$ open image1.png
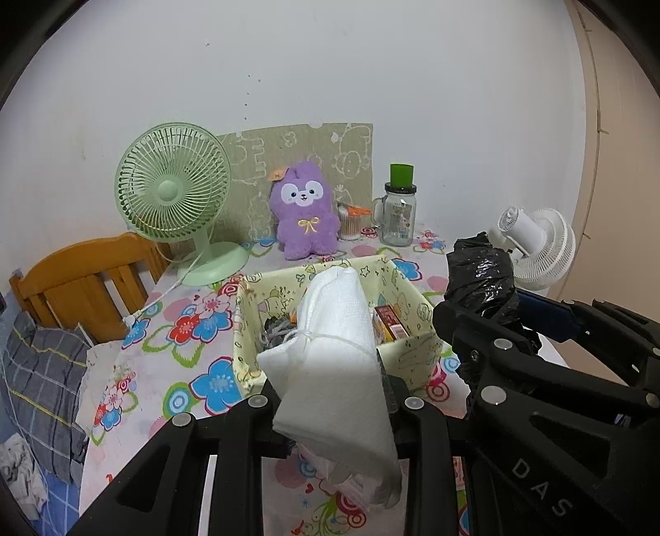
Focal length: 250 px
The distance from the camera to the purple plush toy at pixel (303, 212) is 50.6 cm.
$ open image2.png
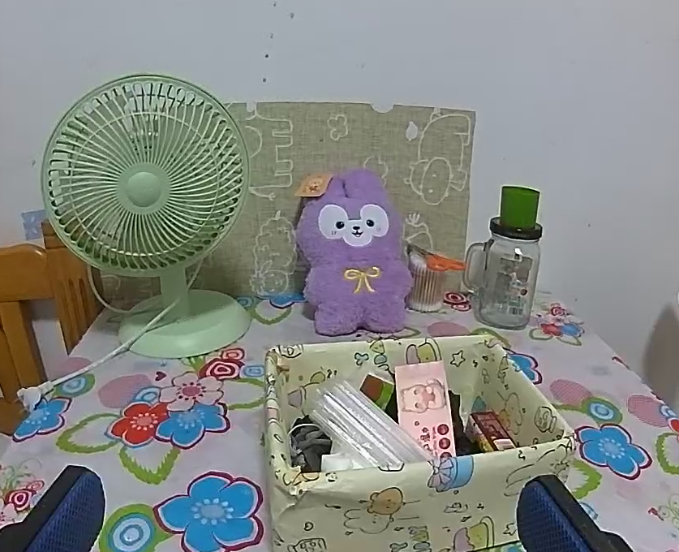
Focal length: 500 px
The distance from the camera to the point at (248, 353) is 58.2 cm.
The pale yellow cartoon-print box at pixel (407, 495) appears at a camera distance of 26.2 cm.
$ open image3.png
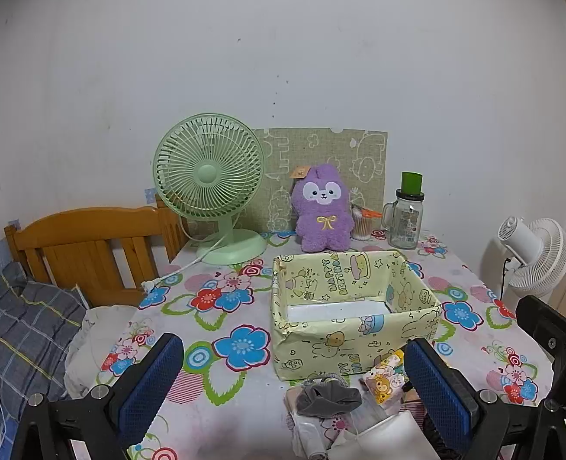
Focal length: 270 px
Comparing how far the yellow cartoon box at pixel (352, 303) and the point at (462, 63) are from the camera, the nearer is the yellow cartoon box at pixel (352, 303).
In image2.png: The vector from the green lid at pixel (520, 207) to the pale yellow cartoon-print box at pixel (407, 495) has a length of 45.5 cm.
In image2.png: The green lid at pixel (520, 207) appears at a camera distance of 61.3 cm.
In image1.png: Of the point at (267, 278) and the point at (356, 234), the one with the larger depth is the point at (356, 234).
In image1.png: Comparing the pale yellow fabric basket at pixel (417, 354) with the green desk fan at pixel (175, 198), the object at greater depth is the green desk fan.
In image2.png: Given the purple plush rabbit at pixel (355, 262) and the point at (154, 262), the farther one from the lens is the purple plush rabbit at pixel (355, 262).
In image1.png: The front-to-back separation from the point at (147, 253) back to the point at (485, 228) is 22.6 cm.
